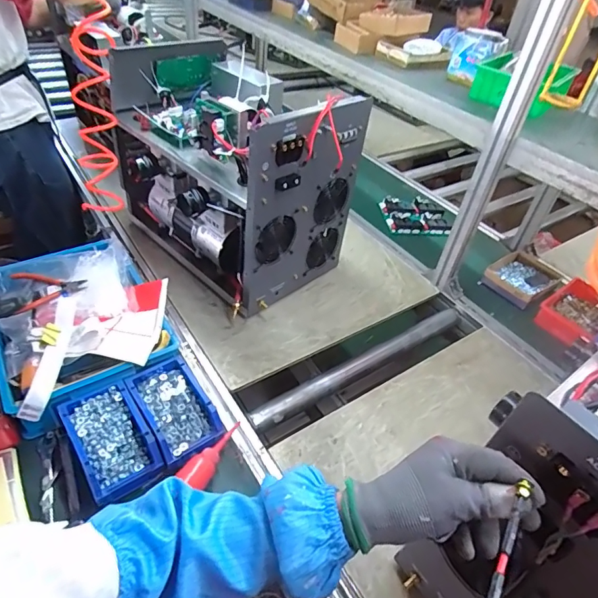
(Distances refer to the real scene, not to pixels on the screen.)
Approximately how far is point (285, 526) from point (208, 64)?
45.16 inches

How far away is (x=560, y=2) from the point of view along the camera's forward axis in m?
0.726

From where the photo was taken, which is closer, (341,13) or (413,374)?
(413,374)

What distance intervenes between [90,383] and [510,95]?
0.936 metres

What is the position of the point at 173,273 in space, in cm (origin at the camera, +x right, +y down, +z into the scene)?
(-32.8, -6.7, 114.1)

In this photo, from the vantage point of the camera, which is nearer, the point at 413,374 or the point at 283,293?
the point at 413,374

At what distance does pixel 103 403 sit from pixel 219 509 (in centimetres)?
43.2

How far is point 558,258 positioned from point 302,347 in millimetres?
960

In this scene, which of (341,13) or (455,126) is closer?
(455,126)

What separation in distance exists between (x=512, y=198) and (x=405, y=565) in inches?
58.28

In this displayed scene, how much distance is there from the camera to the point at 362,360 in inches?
38.35

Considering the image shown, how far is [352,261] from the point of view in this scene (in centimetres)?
121.5

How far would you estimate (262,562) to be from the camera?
1.136 feet

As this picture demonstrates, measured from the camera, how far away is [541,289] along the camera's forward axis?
1177 millimetres

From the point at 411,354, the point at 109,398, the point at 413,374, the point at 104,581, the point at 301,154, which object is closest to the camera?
the point at 104,581

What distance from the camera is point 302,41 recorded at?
142.0cm

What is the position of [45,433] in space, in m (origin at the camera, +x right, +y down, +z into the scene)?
(-0.419, 0.222, 0.726)

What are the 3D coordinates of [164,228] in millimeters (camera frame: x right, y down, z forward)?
(-362, -190, 1176)

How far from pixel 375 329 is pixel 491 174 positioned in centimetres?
45.9

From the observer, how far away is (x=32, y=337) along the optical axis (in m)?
0.770

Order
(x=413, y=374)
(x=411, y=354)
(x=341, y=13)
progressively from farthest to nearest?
(x=341, y=13), (x=411, y=354), (x=413, y=374)

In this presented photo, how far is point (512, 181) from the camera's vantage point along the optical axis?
6.365 ft

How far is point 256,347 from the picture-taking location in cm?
94.1
